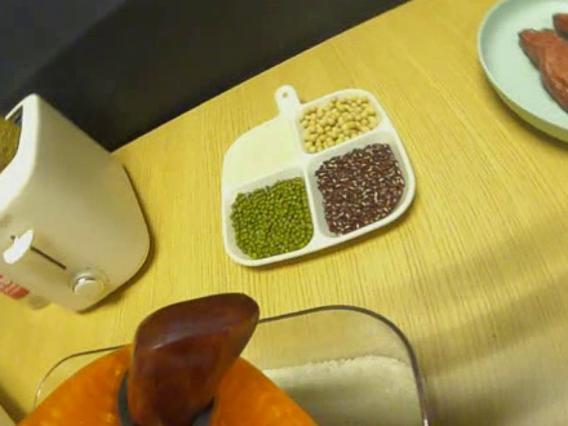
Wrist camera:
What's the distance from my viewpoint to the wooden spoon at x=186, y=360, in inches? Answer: About 3in
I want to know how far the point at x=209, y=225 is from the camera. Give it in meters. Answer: About 0.38m
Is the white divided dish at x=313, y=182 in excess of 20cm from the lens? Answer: Yes
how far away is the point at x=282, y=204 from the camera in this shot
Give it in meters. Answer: About 0.35m
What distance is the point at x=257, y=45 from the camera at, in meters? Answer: About 0.43m
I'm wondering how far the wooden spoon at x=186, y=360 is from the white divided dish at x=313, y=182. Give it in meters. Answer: About 0.26m
